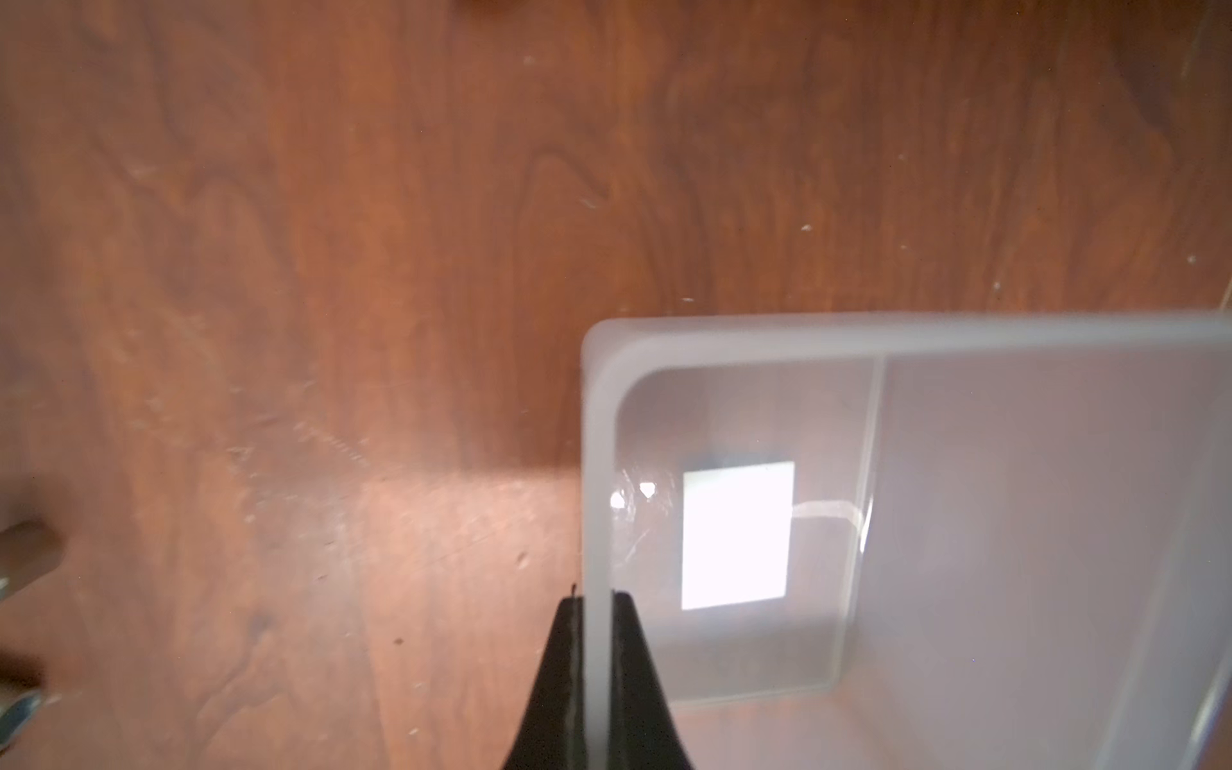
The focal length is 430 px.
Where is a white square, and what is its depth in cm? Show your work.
Location: (738, 501)
Edges: (736, 603), (738, 467)
Apparent span = √((738 − 736)² + (603 − 467)²) = 136 px
Actual span ≈ 4.6 cm
Distance from the camera = focal length × actual span / apparent span = 430 × 4.6 / 136 = 14.5 cm
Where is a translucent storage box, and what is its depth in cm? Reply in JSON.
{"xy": [789, 525], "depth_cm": 14.3}
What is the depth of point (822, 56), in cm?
11.9
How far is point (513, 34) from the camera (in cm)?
11.0
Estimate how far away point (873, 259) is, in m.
0.133
